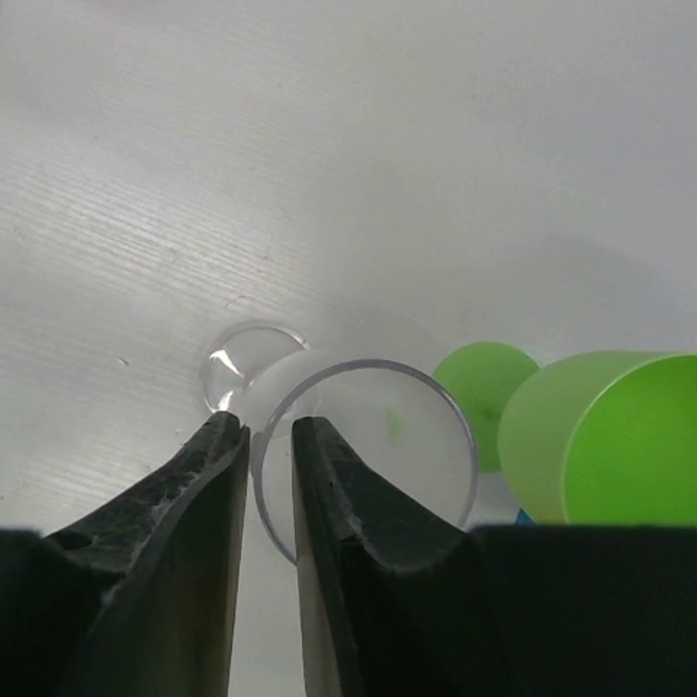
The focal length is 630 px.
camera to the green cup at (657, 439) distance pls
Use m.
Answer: It's roughly 0.250 meters from the lens.
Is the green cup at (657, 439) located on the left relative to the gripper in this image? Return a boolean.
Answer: False
